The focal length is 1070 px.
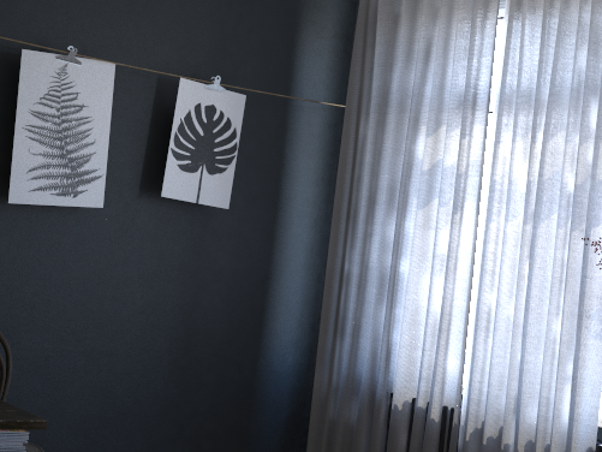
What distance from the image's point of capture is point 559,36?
4.57 meters

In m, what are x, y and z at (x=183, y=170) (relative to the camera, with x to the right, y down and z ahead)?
(-0.56, -0.26, 4.99)

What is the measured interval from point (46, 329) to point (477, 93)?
2234mm

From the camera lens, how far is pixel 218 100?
16.7ft

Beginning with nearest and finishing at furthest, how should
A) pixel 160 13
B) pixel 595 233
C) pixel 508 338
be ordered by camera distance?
pixel 595 233 < pixel 508 338 < pixel 160 13

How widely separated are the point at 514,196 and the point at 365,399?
1272 mm

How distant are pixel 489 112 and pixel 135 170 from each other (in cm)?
178

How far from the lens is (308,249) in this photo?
5.69 metres

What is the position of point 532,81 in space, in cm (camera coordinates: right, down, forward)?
(101, -63, 470)

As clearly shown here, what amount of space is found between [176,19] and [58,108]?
824 millimetres

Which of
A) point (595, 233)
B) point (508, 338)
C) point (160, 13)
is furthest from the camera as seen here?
point (160, 13)

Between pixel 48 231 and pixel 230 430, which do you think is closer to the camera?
pixel 48 231

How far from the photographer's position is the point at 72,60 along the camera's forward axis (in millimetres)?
4579

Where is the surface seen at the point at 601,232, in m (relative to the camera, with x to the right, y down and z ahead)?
(1.19, 0.02, 4.35)

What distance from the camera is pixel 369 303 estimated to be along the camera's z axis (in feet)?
17.5

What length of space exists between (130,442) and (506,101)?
2.33m

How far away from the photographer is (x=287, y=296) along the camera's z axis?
18.4 feet

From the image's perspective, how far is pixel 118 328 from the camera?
4940 millimetres

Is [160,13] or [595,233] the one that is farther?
[160,13]

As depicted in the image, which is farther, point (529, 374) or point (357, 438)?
point (357, 438)

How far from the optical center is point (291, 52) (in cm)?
553

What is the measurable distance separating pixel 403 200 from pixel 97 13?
1.70 metres

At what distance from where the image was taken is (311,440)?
5.47 meters
